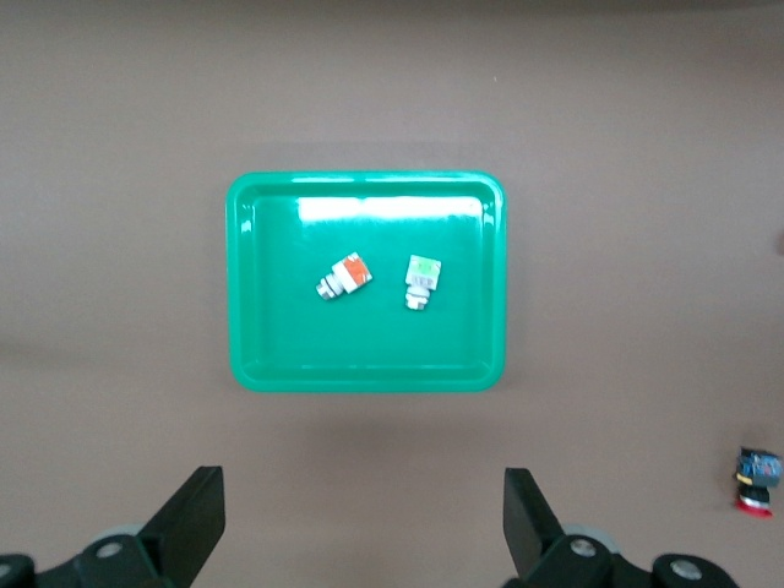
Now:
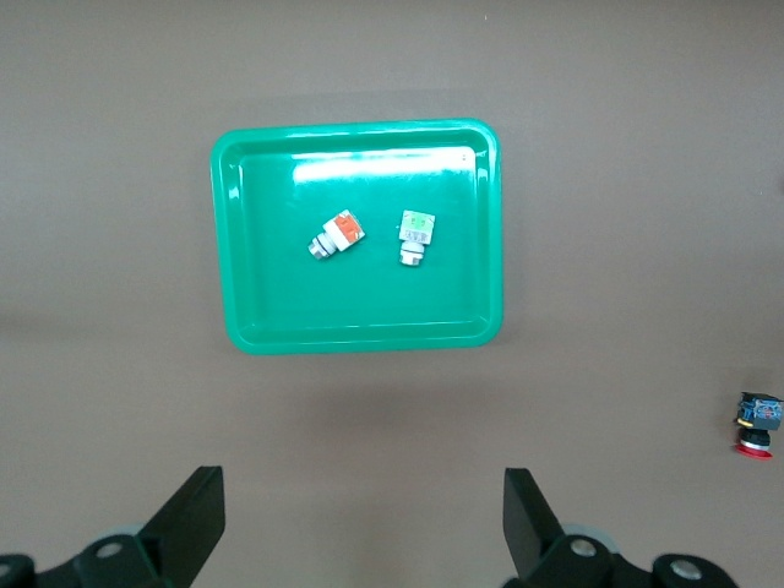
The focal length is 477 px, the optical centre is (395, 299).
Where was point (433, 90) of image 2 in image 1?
[443, 142]
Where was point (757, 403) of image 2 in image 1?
[756, 459]
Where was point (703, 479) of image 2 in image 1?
[703, 535]
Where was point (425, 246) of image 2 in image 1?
[431, 291]
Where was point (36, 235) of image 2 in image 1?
[49, 265]
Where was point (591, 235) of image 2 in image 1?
[592, 287]
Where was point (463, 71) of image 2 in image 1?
[473, 126]
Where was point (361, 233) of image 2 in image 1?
[369, 276]
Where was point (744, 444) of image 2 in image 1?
[743, 500]
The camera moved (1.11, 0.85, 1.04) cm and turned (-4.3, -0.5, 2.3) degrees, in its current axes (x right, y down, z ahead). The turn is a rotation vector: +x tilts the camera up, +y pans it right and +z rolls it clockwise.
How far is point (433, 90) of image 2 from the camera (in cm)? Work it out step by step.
Same point in image 1: (443, 142)
Lens distortion: small
With the camera's turn undone = (443, 142) rotated by (4.3, 0.5, -2.3) degrees = (441, 99)
Parallax in y = 99 - 90 = 9 px, too small to triangulate
Estimated depth ~ 55.1 cm
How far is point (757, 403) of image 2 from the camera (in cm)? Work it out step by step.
Same point in image 1: (756, 459)
Lens distortion: small
With the camera's turn undone = (756, 459) rotated by (4.3, 0.5, -2.3) degrees = (760, 407)
Parallax in y = 407 - 403 = 4 px, too small to triangulate
Estimated depth ~ 57.5 cm
